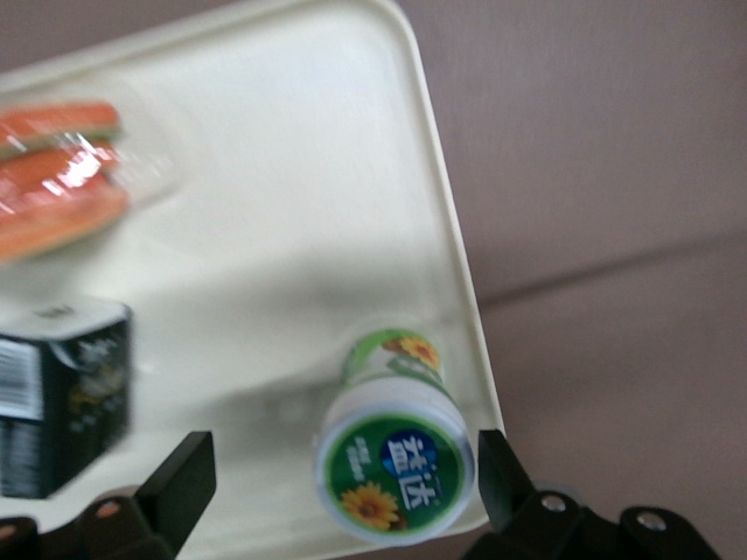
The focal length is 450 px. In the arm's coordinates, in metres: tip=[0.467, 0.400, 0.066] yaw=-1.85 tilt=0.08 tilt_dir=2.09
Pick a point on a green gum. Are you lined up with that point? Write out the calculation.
Green gum: at (395, 450)
Where the gripper would land: (350, 435)
Gap right in the image ≈ 0.015 m
Gap up in the image ≈ 0.001 m
Image right, in the arm's axes = (cos(yaw), sin(yaw)) = (cos(-1.85), sin(-1.85)) = (-0.276, -0.961)
Image up, in the arm's axes = (-sin(yaw), cos(yaw)) = (0.961, -0.276)
Move = gap right · image right + gap up · image up = 0.015 · (-0.276, -0.961) + 0.001 · (0.961, -0.276) = (-0.003, -0.015) m
Goal = tip + move = (0.467, 0.400) + (-0.003, -0.015) = (0.464, 0.385) m
Distance to move = √((-0.003)² + (-0.015)²) = 0.015 m
Lined up (within 0.02 m)? 0.015 < 0.02, so yes
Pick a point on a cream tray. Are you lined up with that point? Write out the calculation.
Cream tray: at (293, 210)
Where the gripper would land: (350, 435)
Gap right in the image ≈ -0.034 m
Gap up in the image ≈ 0.076 m
Image right, in the arm's axes = (cos(yaw), sin(yaw)) = (cos(-1.85), sin(-1.85)) = (-0.276, -0.961)
Image up, in the arm's axes = (-sin(yaw), cos(yaw)) = (0.961, -0.276)
Move = gap right · image right + gap up · image up = -0.034 · (-0.276, -0.961) + 0.076 · (0.961, -0.276) = (0.082, 0.012) m
Goal = tip + move = (0.467, 0.400) + (0.082, 0.012) = (0.549, 0.412) m
Distance to move = √(0.082² + 0.012²) = 0.083 m
Lined up (within 0.02 m)? 0.083 ≥ 0.02, so no
